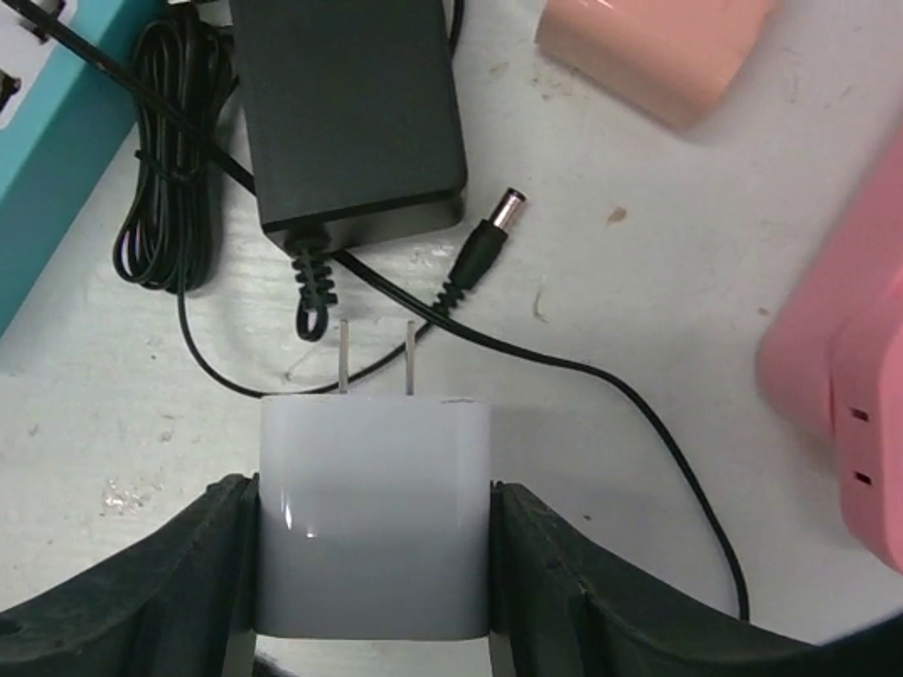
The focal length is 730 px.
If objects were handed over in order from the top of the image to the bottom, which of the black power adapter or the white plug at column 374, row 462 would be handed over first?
The black power adapter
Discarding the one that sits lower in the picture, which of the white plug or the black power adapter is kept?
The black power adapter
